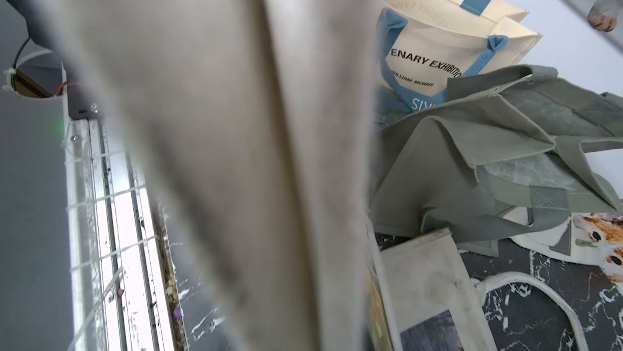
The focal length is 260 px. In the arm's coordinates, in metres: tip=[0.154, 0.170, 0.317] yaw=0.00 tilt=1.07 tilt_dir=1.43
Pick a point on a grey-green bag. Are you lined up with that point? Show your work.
Grey-green bag: at (485, 154)
Where the gripper would land if it went straight down: (276, 312)
Gap right in the picture ≈ 0.189 m
Gap up in the picture ≈ 0.130 m
Picture right, in the arm's axes = (cos(yaw), sin(yaw)) = (cos(0.00), sin(0.00)) = (1.000, 0.000)
Picture up, in the arm's axes = (-sin(yaw), cos(yaw)) = (0.000, 1.000)
Move = gap right × picture right + gap up × picture up = 0.189 × (1.000, 0.000) + 0.130 × (0.000, 1.000) = (0.189, 0.130) m
New position = tip + move = (0.154, 0.170) + (0.189, 0.130) = (0.343, 0.300) m
Distance to move = √(0.189² + 0.130²) = 0.229 m
Lined up (within 0.02 m)? 0.229 ≥ 0.02, so no
